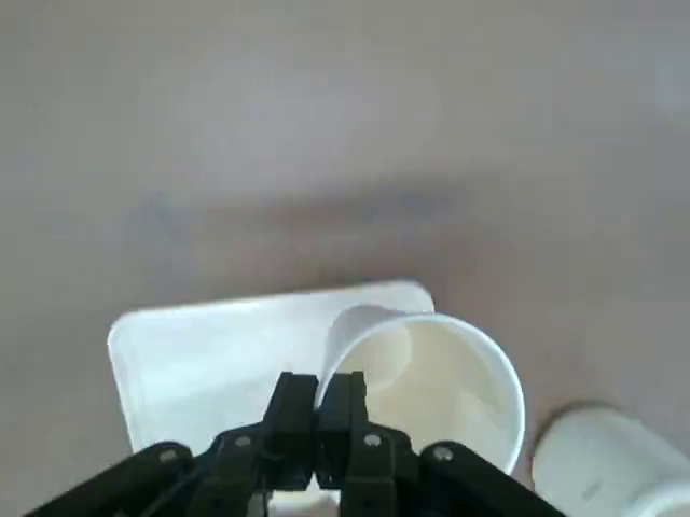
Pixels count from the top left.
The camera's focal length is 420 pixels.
The surface at <191, 238> has a depth from the camera of 37.2 cm.
From the lens, the surface at <100, 77> is about 33.6 cm away.
Relative to the camera, the surface at <243, 390> sits at a depth of 40.7 cm.
The surface at <162, 437> is at a depth of 41.1 cm.
The distance from the camera to the surface at <56, 466> is 41.1 cm.
From the lens, the surface at <427, 236> is about 39.1 cm away.
